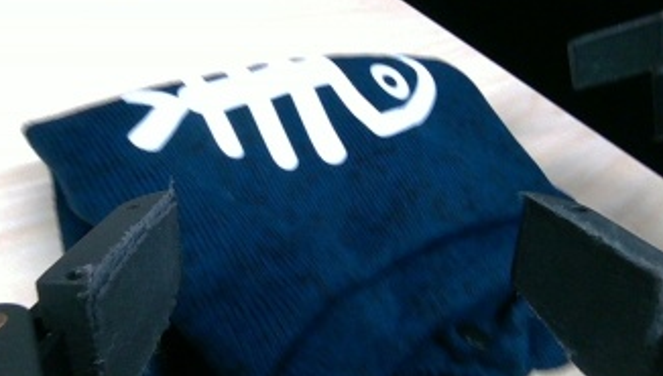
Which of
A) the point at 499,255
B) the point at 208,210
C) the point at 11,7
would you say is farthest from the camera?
the point at 11,7

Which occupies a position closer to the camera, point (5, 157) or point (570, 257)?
point (570, 257)

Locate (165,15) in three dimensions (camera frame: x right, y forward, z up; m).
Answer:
(-0.115, 0.299, 0.120)

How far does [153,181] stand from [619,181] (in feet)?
0.986

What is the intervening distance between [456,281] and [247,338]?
0.078 metres

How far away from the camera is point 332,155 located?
172 millimetres

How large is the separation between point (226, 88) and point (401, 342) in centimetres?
11.3

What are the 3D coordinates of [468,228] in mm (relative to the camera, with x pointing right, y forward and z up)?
(52, 170, -15)

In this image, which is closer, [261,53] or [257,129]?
[257,129]

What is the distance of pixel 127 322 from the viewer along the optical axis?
71 mm

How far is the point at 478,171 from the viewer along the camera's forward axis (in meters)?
0.187

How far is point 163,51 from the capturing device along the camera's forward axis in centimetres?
26.7

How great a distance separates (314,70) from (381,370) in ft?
0.410

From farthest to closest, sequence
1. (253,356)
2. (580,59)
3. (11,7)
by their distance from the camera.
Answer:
(11,7) → (580,59) → (253,356)

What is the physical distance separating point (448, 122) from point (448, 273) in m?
0.081

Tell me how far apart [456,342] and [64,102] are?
8.21 inches

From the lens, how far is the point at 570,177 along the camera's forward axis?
0.291 meters

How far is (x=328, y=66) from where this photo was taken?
0.641ft

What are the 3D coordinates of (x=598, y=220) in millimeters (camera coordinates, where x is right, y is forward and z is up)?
(49, 83, -6)

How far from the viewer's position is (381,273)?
0.147 metres

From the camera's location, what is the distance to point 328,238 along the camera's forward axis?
0.147 metres

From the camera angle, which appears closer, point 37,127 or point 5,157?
point 37,127

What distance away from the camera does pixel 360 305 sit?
0.130m
